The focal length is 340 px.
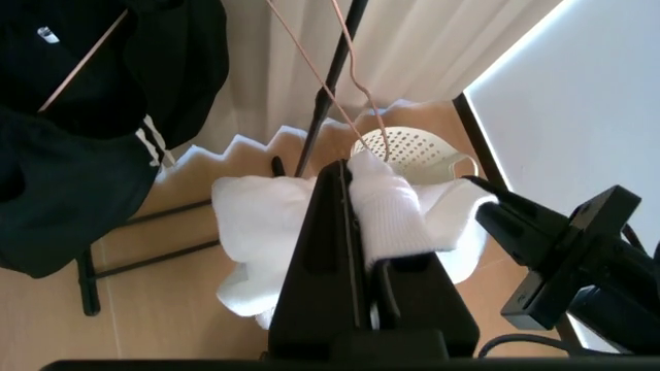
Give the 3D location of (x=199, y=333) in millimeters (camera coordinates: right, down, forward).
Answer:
(-461, 531, 1218)

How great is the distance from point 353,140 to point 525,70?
759 millimetres

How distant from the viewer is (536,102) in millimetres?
1329

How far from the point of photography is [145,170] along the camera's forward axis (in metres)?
0.566

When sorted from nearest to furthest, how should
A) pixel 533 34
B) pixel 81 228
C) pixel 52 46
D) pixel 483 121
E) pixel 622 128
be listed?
pixel 52 46 → pixel 81 228 → pixel 622 128 → pixel 533 34 → pixel 483 121

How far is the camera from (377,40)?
1074mm

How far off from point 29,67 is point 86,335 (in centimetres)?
112.9

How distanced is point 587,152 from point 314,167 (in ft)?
3.412

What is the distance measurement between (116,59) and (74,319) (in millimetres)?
1125

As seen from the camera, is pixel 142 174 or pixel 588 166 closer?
pixel 142 174

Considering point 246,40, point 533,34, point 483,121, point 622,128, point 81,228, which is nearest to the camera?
point 81,228

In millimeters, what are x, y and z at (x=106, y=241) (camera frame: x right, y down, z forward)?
(-816, 203, 1244)

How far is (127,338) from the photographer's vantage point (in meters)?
1.169

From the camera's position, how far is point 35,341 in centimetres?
111.9

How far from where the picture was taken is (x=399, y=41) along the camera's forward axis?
111.2 centimetres

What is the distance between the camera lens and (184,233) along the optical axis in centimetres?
131.3

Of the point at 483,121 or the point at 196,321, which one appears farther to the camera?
the point at 483,121

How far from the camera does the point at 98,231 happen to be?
0.572 meters

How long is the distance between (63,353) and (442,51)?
5.557ft

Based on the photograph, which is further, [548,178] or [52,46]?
[548,178]

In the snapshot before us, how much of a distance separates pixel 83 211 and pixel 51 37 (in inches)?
9.76

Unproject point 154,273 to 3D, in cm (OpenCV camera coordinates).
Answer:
(-64.2, 32.2, 125.0)

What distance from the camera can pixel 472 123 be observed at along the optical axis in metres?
1.677
